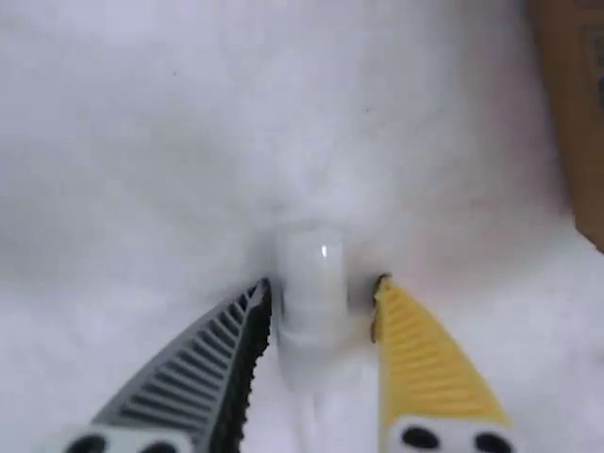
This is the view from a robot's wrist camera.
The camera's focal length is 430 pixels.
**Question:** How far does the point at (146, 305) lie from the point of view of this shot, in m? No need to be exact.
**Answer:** 0.13 meters.

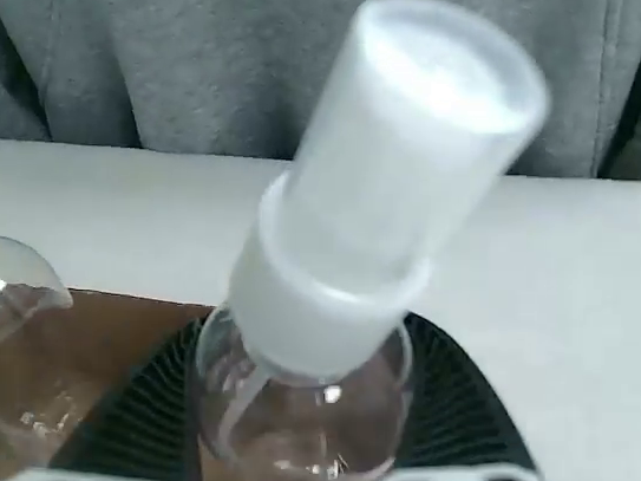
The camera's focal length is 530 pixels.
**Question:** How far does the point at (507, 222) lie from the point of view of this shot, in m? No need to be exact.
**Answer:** 0.28 meters.

